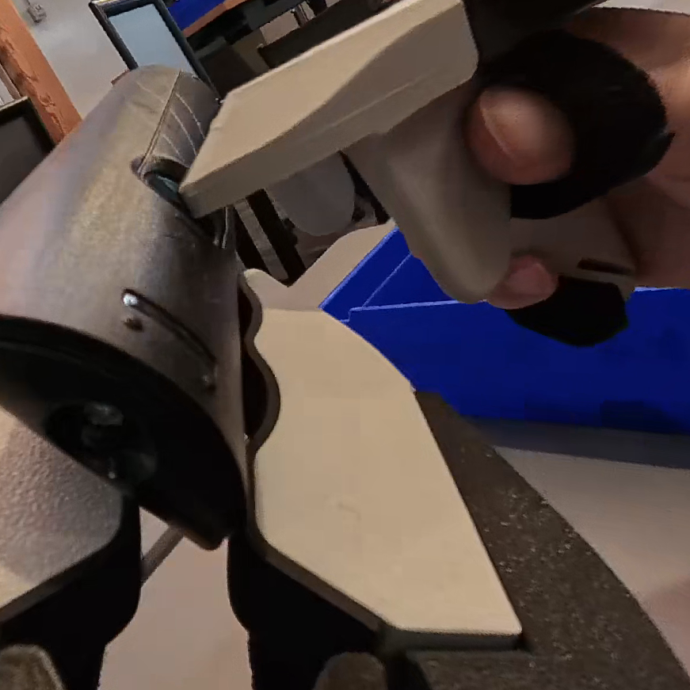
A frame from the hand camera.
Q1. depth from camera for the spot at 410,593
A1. 7.1 cm.

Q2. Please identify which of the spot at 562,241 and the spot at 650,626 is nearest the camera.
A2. The spot at 650,626.

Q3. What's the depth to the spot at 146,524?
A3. 50.9 cm.

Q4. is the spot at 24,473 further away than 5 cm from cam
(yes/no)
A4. Yes.

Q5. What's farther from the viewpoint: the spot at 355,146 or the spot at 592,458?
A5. The spot at 592,458.

